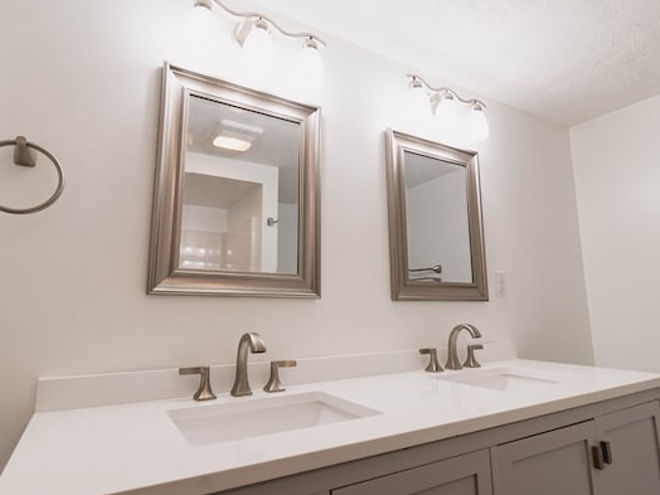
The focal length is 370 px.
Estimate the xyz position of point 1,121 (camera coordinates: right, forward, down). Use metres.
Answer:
(-0.83, 0.91, -0.32)

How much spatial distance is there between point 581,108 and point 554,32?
81 centimetres

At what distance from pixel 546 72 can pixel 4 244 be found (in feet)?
7.25

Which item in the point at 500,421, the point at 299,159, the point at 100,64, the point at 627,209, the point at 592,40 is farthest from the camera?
the point at 627,209

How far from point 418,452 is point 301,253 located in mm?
716

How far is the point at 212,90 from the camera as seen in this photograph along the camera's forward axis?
1195 millimetres

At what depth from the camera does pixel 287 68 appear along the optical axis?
137 centimetres

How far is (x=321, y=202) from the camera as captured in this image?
137 centimetres

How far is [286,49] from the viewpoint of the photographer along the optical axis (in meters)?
1.38

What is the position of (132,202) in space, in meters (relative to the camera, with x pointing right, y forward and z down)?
(-0.56, 1.04, -0.13)

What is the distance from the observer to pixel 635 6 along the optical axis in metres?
1.46

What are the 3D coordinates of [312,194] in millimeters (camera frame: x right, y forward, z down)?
(-64, 1326, -186)

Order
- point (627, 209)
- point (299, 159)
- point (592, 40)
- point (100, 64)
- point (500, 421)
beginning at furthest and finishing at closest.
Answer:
point (627, 209), point (592, 40), point (299, 159), point (100, 64), point (500, 421)

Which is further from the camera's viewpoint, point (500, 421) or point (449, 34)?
point (449, 34)

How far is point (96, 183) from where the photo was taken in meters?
1.00

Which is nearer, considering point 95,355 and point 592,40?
point 95,355

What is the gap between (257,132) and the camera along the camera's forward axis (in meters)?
1.27

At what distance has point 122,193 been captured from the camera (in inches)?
40.4

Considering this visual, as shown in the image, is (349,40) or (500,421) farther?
(349,40)

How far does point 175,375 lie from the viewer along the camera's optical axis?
1005 mm

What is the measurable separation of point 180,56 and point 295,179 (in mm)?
527

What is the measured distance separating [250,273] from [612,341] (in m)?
2.06

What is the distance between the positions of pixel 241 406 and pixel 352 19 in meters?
1.41
